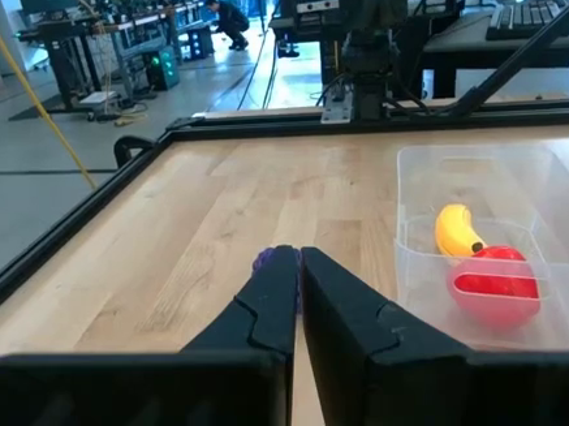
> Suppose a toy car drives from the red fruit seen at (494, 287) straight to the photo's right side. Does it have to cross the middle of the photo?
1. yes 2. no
2
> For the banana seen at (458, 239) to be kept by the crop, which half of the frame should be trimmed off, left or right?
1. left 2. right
1
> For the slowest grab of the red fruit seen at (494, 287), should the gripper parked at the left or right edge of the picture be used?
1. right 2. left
2
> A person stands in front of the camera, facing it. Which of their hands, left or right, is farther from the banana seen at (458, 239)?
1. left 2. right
2
